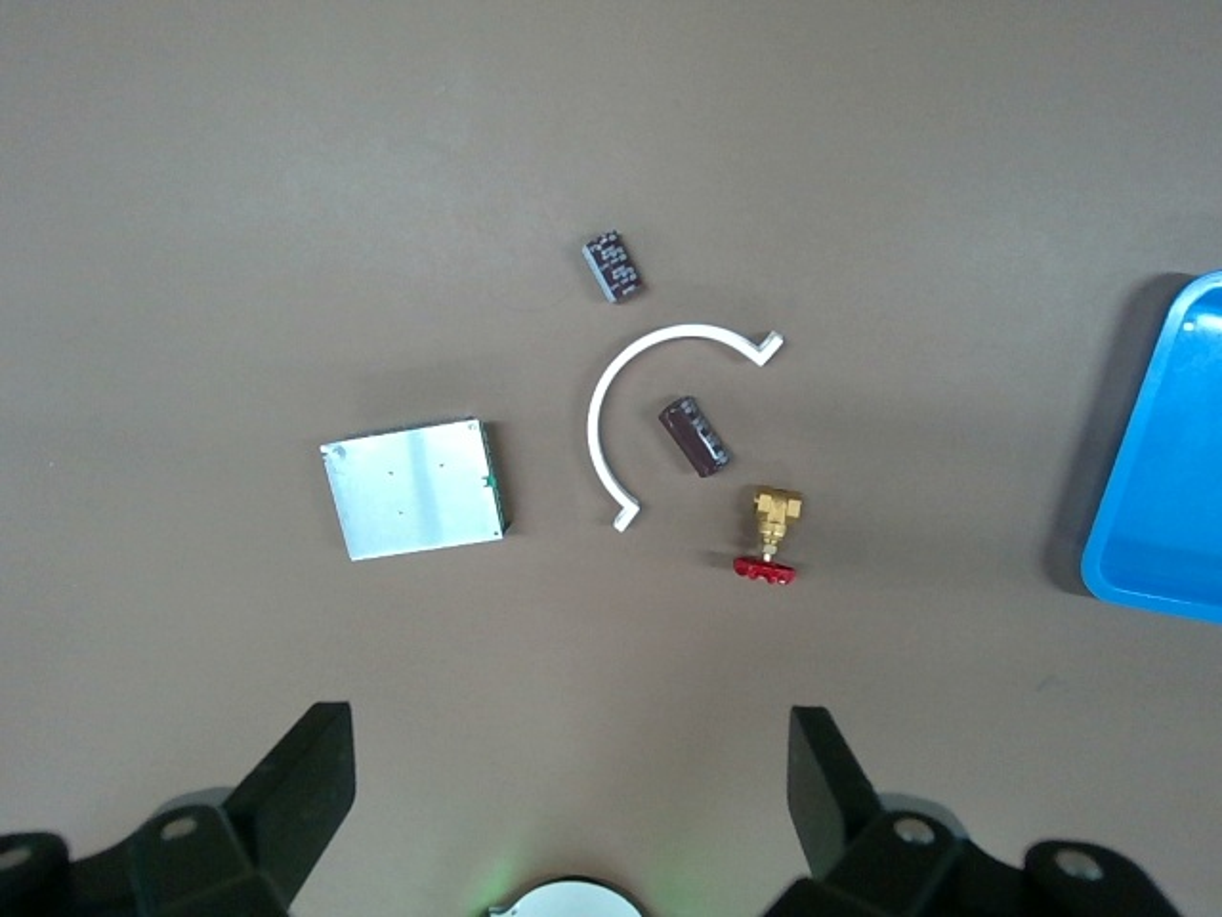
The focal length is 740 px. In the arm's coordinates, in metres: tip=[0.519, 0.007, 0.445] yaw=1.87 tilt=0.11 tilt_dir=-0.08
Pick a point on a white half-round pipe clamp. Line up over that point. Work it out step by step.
White half-round pipe clamp: pixel (760, 352)
Spot straight below the gripper: (627, 436)
Error right in the picture ≈ 0.103 m
Error up in the picture ≈ 0.067 m
Picture right, in the arm's axes = (cos(yaw), sin(yaw)) = (cos(1.87), sin(1.87)) = (-0.295, 0.956)
Picture up, in the arm's axes = (-sin(yaw), cos(yaw)) = (-0.956, -0.295)
Move = error right * picture right + error up * picture up = 0.103 * (-0.295, 0.956) + 0.067 * (-0.956, -0.295) = (-0.094, 0.079) m
Goal = tip + move = (0.519, 0.007) + (-0.094, 0.079) = (0.425, 0.086) m
Length of the move = sqrt((-0.094)^2 + 0.079^2) = 0.123 m
Lined up already (within 0.02 m)? 0.123 >= 0.02, so no
